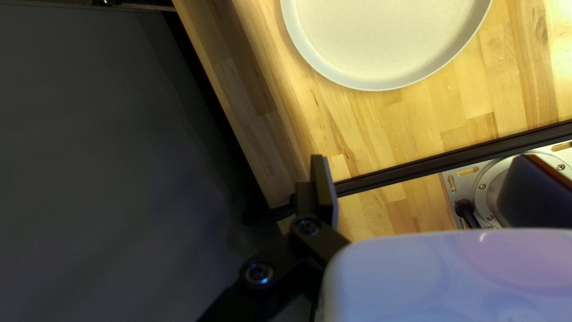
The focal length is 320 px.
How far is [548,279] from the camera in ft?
0.22

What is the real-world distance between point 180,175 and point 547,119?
53.7 cm

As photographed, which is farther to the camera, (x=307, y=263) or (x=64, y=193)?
(x=64, y=193)

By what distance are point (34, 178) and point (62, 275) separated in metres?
0.10

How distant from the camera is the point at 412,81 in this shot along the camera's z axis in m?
0.42

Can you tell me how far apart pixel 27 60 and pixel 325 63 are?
35.2 centimetres

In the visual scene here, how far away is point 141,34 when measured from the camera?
54.5 centimetres

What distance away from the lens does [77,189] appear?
0.36m

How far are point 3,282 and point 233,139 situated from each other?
331 mm

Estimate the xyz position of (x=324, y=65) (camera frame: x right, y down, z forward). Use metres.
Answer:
(0.053, -0.141, 0.438)

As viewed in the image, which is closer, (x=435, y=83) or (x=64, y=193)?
(x=64, y=193)

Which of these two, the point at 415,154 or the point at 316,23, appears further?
the point at 415,154

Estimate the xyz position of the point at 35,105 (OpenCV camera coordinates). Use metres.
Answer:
(-0.272, -0.066, 0.342)

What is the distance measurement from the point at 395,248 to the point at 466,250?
1.6 cm

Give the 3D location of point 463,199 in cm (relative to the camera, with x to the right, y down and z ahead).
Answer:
(26.9, 5.0, 48.0)

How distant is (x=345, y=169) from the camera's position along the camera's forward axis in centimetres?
50.1

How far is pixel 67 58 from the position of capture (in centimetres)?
39.6

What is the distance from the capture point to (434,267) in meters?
0.07

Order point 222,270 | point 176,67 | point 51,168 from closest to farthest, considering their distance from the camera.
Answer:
point 51,168 < point 222,270 < point 176,67

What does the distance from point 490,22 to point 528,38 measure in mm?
50

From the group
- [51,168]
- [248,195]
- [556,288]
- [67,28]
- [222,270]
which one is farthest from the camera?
[248,195]

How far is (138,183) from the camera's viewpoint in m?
0.44

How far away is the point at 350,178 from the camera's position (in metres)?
0.51
